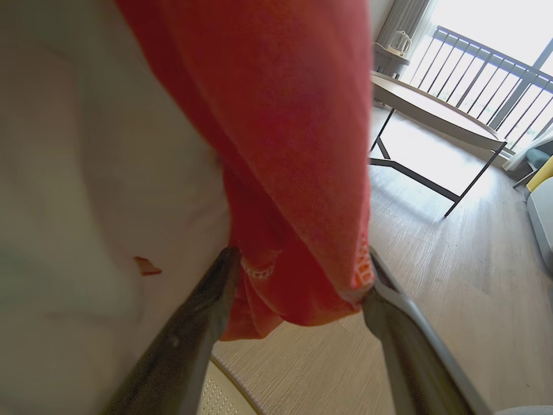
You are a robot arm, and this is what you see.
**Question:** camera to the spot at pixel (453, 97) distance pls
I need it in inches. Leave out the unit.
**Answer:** 114.3

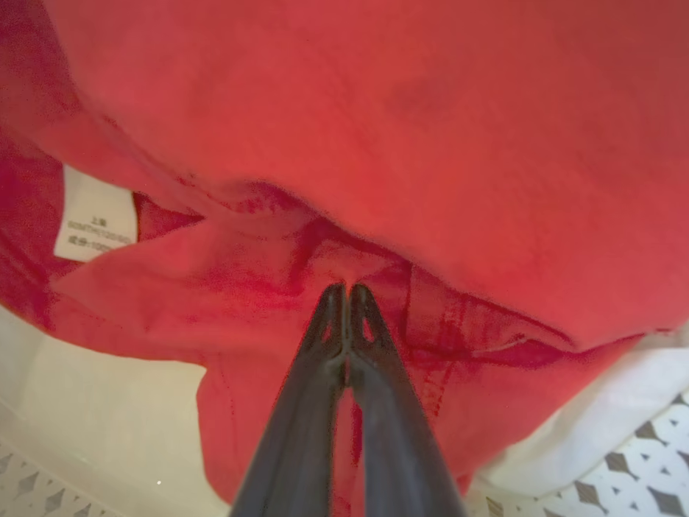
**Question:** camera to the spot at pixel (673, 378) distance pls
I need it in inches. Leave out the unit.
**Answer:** 4.0

